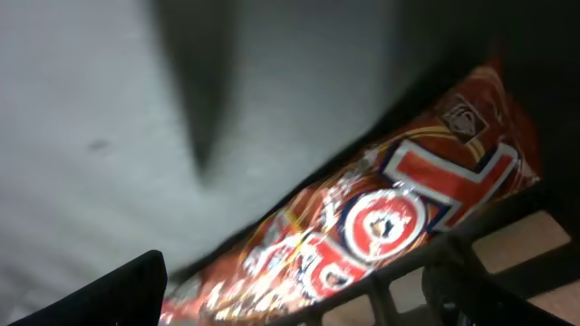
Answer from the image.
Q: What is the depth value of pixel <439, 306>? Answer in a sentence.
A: Pixel <439, 306> has a depth from the camera of 8.4cm.
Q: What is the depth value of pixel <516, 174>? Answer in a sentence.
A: Pixel <516, 174> has a depth from the camera of 9.3cm.
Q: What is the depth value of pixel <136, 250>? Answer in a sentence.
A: Pixel <136, 250> has a depth from the camera of 14.4cm.
